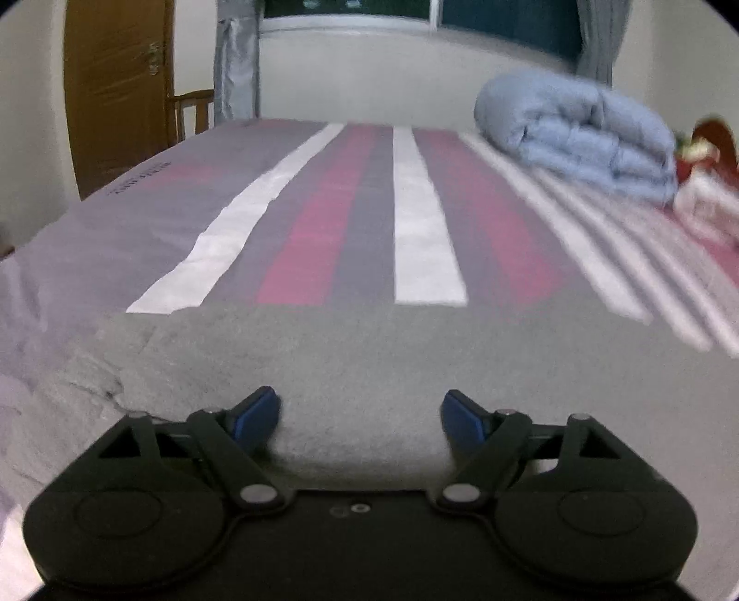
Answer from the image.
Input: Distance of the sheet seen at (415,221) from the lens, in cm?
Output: Roughly 35.6 centimeters.
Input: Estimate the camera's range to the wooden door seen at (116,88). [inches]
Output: It's 45.4 inches away.
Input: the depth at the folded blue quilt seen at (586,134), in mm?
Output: Approximately 596 millimeters.
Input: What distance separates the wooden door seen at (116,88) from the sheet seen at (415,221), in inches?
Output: Straight line: 75.6 inches.
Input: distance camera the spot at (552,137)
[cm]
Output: The depth is 61.1 centimeters.
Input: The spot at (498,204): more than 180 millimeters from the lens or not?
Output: Yes
